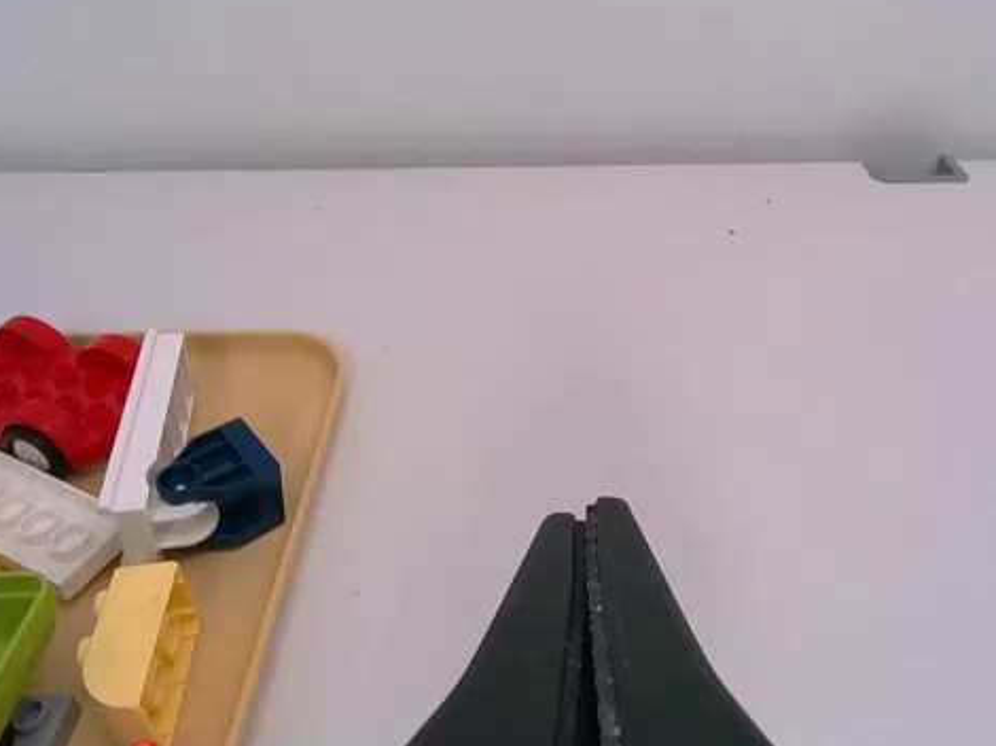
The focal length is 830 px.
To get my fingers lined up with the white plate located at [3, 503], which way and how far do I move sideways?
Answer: Left by 21.5 centimeters.
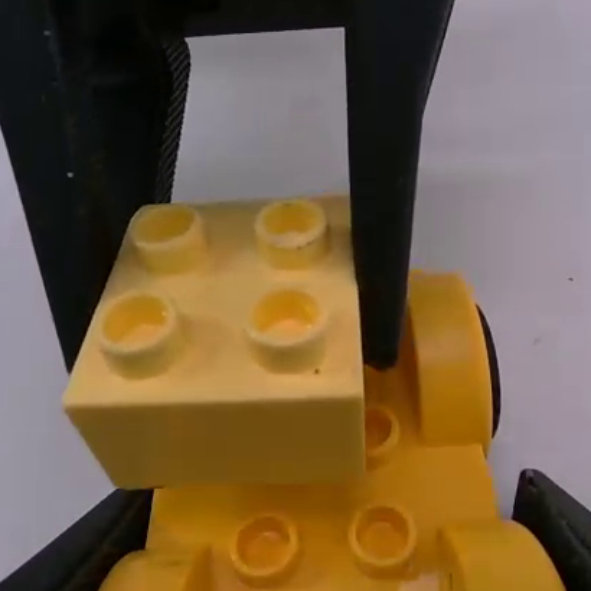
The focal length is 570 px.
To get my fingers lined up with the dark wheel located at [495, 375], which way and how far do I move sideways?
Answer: Right by 2.7 centimeters.
